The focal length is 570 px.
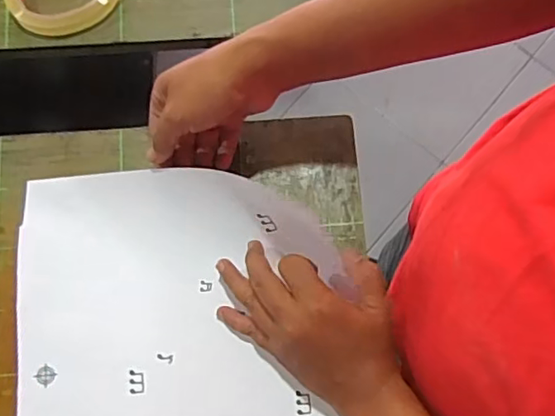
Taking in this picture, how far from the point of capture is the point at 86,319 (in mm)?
458

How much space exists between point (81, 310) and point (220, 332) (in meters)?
0.113

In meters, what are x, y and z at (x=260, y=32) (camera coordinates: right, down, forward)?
(-0.011, -0.118, 0.391)

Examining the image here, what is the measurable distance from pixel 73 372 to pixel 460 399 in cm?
29.2

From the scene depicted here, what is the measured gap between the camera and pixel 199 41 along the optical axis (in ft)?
1.721

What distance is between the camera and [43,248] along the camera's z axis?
0.469m

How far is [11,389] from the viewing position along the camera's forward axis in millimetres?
446

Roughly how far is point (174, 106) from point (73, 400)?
0.238 m

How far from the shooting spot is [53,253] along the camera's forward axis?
1.538ft

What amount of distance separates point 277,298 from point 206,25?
0.270 meters

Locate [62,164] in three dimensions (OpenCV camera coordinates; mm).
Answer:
(-181, -36, 491)

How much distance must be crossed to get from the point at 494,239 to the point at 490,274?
0.019 metres

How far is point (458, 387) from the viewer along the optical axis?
13.37 inches

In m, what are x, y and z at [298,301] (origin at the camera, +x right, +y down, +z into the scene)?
(0.015, 0.067, 0.397)

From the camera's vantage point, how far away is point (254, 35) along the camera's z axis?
0.391 metres

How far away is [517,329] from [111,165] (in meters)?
0.351

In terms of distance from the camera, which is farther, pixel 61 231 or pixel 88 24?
pixel 88 24

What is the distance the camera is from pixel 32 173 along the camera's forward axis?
490 millimetres

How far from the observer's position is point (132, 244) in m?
0.468
